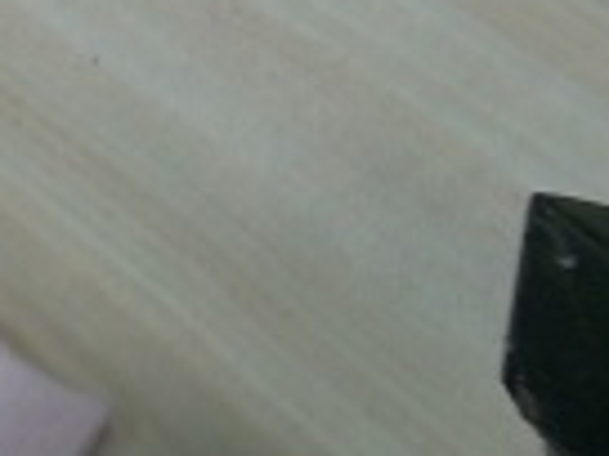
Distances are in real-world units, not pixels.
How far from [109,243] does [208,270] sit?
0.054ft

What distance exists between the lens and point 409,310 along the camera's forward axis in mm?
158

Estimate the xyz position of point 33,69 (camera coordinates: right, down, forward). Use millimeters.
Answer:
(-47, -28, 165)

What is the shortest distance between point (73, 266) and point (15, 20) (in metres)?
0.048

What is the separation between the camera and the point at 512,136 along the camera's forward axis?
16.9 cm

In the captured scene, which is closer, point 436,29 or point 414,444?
point 414,444

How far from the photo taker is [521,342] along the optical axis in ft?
0.327

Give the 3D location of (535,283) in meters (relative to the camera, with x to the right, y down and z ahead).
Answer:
(0.020, 0.005, 0.097)

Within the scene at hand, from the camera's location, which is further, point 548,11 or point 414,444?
point 548,11

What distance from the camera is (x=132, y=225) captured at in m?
0.158

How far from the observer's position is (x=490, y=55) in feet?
0.570

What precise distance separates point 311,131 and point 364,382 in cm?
4.2

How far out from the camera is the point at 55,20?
0.169 meters

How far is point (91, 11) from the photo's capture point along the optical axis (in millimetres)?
170

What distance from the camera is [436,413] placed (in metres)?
0.153

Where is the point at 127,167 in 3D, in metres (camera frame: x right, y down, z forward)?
(-0.030, -0.010, 0.161)

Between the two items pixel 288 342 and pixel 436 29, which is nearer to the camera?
pixel 288 342

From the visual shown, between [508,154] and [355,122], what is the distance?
2.4 centimetres

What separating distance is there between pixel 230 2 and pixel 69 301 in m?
0.061

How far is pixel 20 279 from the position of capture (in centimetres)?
15.3

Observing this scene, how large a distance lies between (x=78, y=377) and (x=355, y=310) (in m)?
0.044
